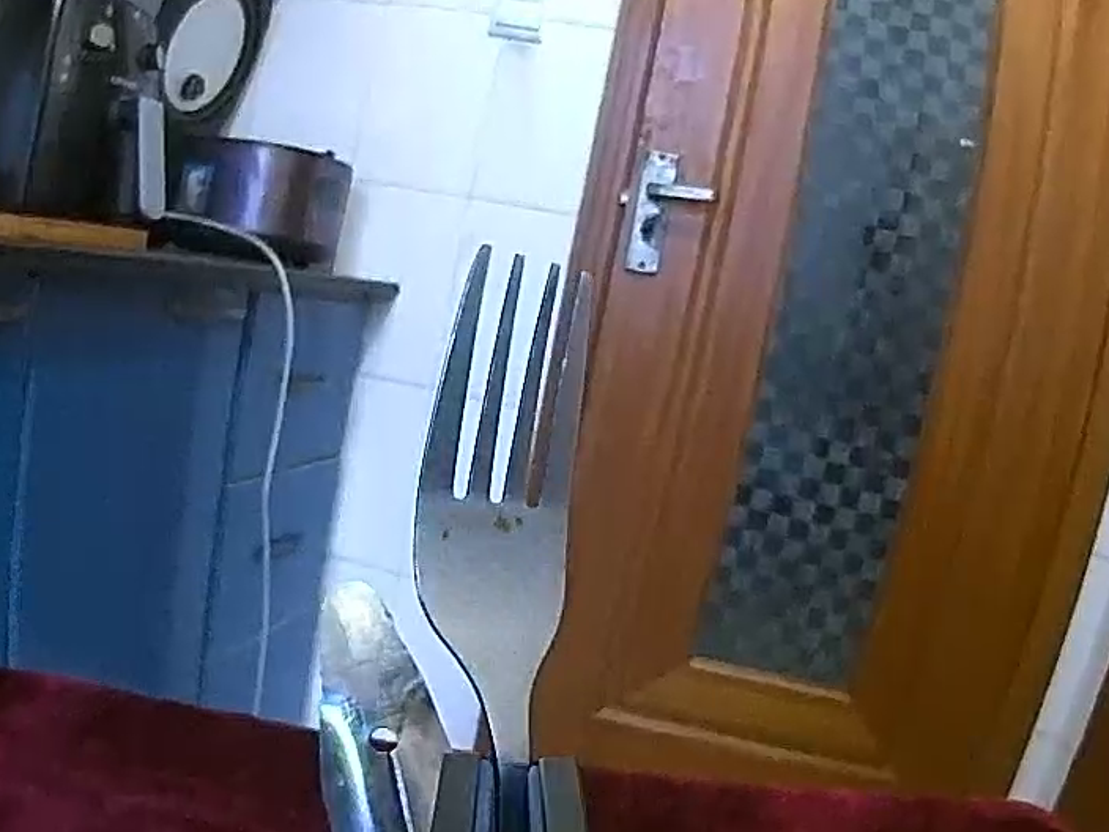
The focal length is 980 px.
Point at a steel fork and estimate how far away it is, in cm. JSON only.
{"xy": [490, 549], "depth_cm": 12.9}
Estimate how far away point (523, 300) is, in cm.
14.3
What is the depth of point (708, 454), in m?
1.37
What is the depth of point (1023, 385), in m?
1.27
